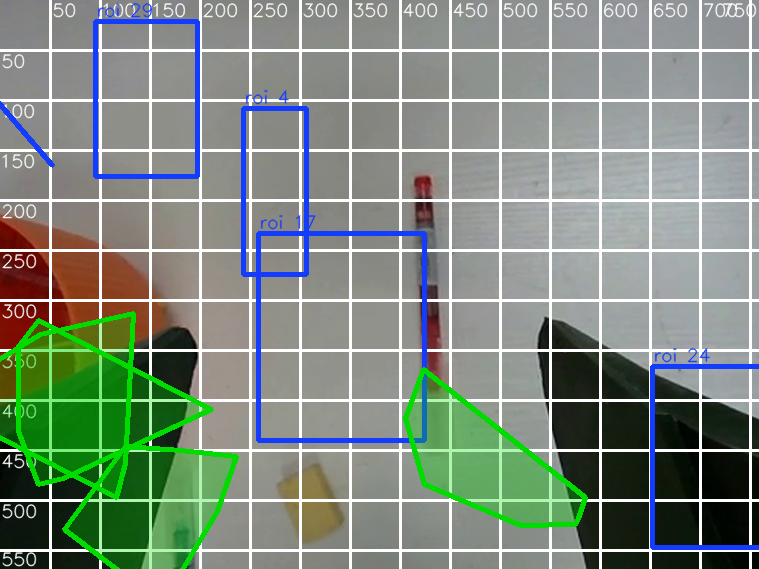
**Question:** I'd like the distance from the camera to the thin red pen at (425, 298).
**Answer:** Around 31.2 centimetres

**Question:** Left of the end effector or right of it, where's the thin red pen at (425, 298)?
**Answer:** Right

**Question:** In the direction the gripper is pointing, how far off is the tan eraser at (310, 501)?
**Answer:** Around 2.2 centimetres

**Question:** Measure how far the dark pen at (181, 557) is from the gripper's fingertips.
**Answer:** Around 24.4 centimetres

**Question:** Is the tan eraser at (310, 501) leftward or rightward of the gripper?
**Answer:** Left

